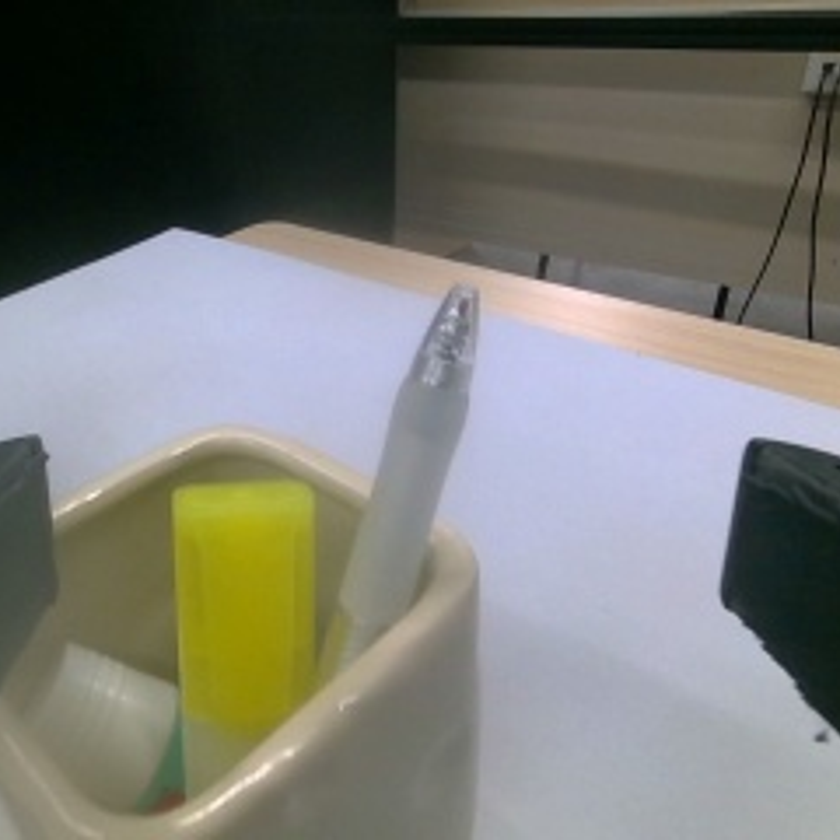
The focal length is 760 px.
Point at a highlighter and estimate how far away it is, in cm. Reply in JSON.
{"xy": [243, 523], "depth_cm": 12.5}
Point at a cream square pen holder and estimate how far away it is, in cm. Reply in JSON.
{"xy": [362, 771], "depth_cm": 11.3}
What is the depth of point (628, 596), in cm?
25.7
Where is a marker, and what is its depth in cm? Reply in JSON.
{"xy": [376, 589], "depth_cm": 12.8}
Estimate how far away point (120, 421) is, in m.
0.382
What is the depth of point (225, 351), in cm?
43.6
